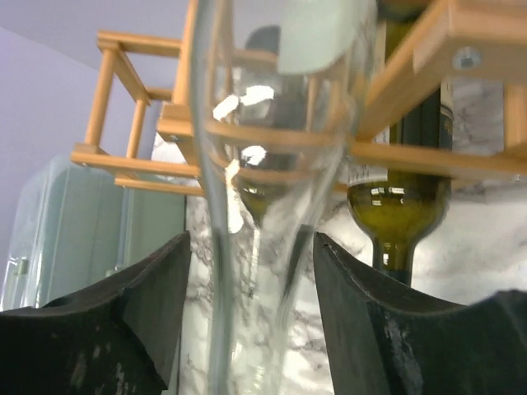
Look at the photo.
Operator: A puck slides from the wine bottle at (398, 206) horizontally toward the left border of the image. Will it go over the image's central vertical line? Format: JSON
Robot: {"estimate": "yes"}
Operator: Which sideways error, left or right from the camera's view, does the gripper have when the wine bottle at (398, 206) is the reference? Format: JSON
Robot: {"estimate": "left"}
